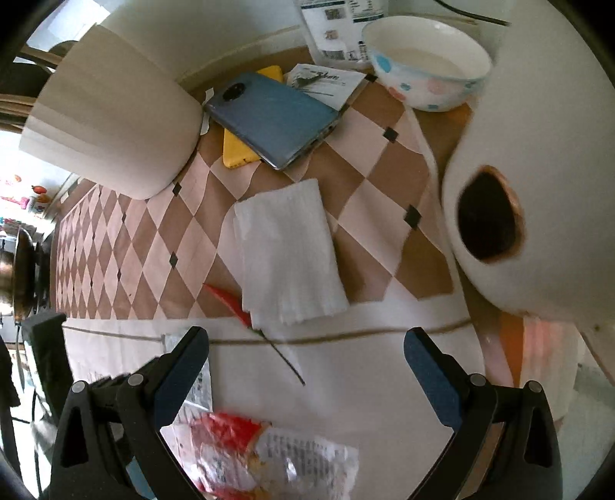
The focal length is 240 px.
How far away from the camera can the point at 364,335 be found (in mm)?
161

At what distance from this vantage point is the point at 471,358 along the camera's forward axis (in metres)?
0.13

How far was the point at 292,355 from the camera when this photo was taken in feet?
0.57

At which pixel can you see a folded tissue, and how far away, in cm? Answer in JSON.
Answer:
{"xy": [285, 246], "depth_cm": 17.6}

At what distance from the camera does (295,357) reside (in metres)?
0.17

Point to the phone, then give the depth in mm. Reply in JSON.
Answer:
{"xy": [273, 117], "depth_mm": 188}

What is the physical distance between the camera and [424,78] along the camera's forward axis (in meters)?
0.12

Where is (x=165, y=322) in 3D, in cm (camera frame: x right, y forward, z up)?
(-15.0, 21.7, -6.5)

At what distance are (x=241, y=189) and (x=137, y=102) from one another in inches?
5.68

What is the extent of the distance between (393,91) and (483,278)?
0.563ft

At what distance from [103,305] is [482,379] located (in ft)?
1.41

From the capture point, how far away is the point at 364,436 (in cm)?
14.6

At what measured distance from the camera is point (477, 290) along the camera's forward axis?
0.461 feet

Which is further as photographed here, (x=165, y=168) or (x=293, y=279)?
(x=165, y=168)

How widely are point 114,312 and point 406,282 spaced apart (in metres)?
0.36

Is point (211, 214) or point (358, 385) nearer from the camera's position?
point (358, 385)

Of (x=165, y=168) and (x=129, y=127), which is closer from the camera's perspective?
(x=129, y=127)

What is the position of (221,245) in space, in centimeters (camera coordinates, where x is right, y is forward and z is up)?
(-7.6, 20.6, 1.5)

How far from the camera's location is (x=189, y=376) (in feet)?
0.27
